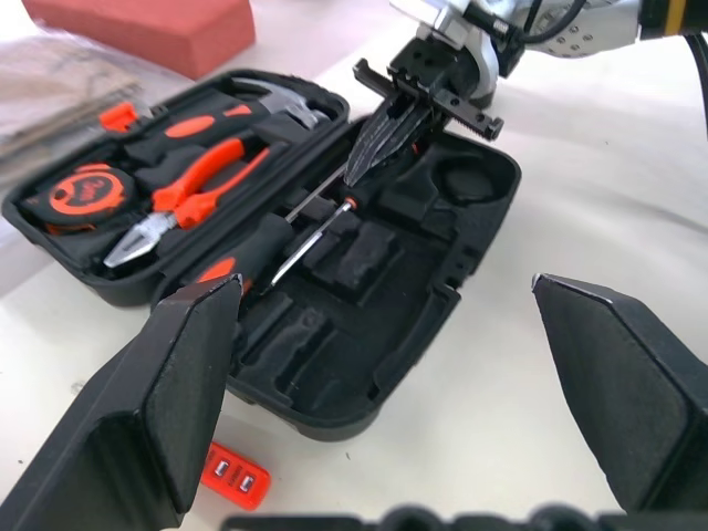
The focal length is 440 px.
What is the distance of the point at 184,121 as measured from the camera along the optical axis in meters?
0.356

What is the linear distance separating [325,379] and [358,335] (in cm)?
3.3

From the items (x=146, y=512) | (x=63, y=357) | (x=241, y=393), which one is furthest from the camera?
(x=63, y=357)

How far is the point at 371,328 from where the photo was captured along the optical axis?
0.247 meters

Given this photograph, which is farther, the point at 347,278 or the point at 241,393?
the point at 347,278

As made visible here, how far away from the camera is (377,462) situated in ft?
0.688

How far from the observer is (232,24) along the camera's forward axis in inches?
18.67

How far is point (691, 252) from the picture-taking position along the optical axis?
30.0 cm

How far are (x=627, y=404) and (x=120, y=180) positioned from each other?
32.3cm

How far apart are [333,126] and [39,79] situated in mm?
285

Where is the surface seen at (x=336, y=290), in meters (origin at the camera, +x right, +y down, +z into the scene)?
(-0.010, 0.014, 0.263)

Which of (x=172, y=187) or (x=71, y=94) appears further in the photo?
(x=71, y=94)

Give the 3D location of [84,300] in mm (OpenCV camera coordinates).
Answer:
(-169, 20, 271)

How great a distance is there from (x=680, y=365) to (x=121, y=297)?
0.870 feet

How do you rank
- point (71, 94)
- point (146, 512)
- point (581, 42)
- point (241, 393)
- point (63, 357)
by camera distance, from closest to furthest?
point (146, 512)
point (241, 393)
point (63, 357)
point (581, 42)
point (71, 94)

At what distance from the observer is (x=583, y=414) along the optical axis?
0.083m

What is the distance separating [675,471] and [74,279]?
31.7cm

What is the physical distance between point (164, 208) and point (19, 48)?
1.029ft

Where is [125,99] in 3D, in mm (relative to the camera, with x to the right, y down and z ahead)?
(-211, -157, 400)

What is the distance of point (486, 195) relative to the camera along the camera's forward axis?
0.311 m

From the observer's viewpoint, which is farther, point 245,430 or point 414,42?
point 414,42

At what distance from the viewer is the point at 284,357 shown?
0.738 feet

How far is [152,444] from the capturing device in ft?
0.199
